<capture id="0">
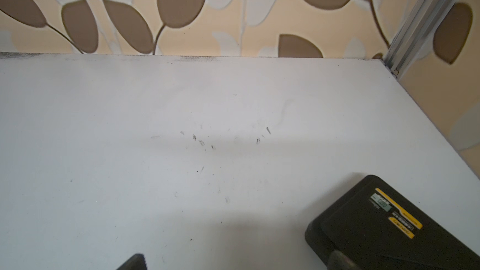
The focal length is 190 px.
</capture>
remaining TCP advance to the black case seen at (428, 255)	3.5 centimetres
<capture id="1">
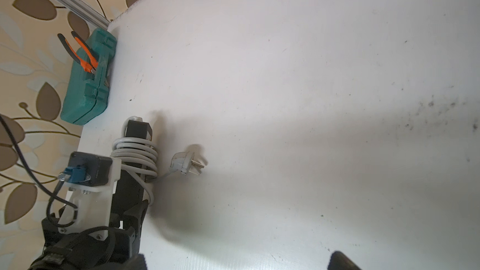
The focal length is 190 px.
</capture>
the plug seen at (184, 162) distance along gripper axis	18.2 centimetres
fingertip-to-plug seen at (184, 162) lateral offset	left by 7.4 centimetres
